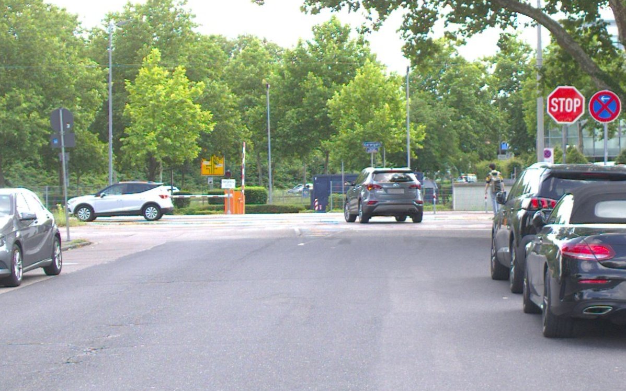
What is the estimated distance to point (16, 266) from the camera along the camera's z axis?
25.3 m

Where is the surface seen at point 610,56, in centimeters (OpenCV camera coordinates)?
(756, -353, 4565)

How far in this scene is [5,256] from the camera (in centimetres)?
2532

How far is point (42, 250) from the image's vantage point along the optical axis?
25.9 metres

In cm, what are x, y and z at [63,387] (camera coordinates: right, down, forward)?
(-180, 137, 1286)

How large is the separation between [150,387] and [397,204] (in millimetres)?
40811

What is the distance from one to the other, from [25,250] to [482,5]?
75.8 feet

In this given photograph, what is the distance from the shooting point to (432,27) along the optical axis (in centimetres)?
4940

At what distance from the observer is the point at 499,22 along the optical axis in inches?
1890

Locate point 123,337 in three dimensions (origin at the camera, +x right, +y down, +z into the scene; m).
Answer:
(-1.76, 1.31, 16.61)

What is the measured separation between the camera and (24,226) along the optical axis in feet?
84.8

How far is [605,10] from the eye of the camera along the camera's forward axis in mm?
48119

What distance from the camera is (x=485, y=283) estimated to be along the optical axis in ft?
79.3

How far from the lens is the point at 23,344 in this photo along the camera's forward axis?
53.6ft
